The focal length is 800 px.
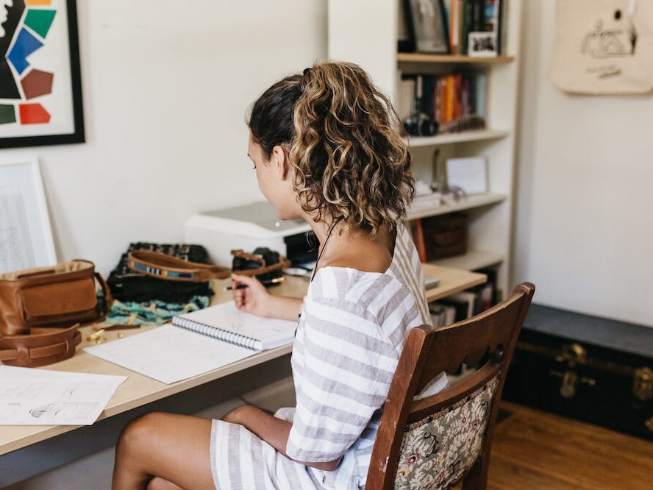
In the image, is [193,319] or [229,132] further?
[229,132]

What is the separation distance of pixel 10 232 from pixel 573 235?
2.39 metres

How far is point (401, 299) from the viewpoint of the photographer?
1.35 metres

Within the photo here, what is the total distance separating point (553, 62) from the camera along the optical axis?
334 centimetres

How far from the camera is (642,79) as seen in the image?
310 cm

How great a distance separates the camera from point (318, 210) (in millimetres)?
1428

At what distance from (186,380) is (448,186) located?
6.58ft

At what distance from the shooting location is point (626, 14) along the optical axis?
122 inches

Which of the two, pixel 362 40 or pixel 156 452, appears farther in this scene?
pixel 362 40

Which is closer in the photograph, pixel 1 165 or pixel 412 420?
pixel 412 420

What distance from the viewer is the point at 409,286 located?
4.83ft

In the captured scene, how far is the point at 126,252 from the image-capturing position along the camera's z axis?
242 cm

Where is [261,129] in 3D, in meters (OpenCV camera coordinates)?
(-0.12, -0.21, 1.49)

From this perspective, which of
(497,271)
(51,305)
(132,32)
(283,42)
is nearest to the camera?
(51,305)

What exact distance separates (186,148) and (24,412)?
1282 millimetres

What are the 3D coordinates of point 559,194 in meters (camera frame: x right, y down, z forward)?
(1.02, -0.22, 3.55)

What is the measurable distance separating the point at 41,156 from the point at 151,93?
0.41 metres

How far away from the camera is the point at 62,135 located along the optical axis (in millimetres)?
2210

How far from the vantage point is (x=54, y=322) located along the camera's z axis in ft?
6.14

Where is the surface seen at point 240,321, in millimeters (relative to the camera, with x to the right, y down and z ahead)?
(-209, 187, 1947)

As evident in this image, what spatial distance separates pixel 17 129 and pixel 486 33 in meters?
1.91

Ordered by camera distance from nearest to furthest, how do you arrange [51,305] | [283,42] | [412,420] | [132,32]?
[412,420] → [51,305] → [132,32] → [283,42]

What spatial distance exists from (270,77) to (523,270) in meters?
1.62
